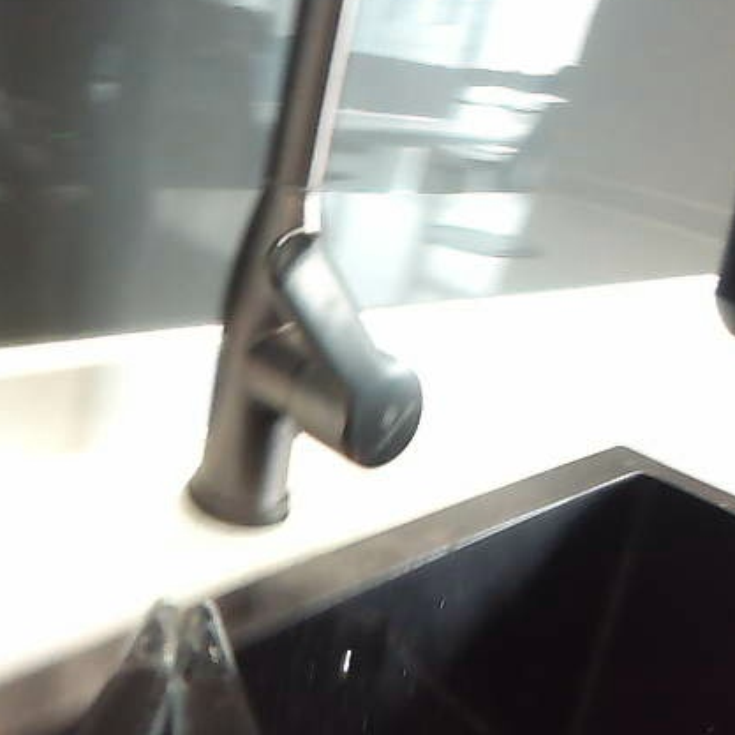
The sideways direction that takes the gripper away from the faucet at [302, 365] is left.
In image coordinates, the lever handle at [348, 392] lies on the following side of the gripper: right.
